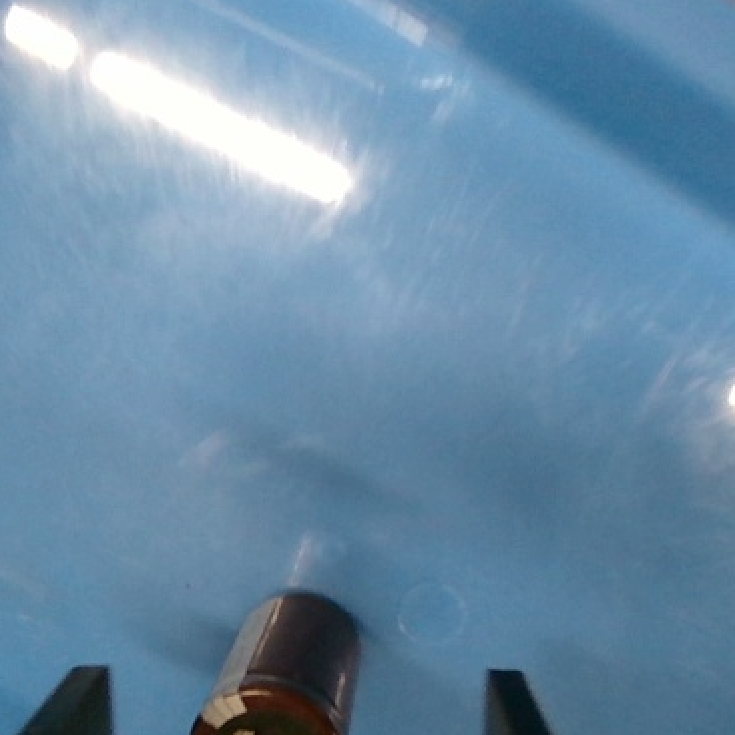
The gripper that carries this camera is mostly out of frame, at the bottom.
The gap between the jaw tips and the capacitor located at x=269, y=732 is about 2.1cm.
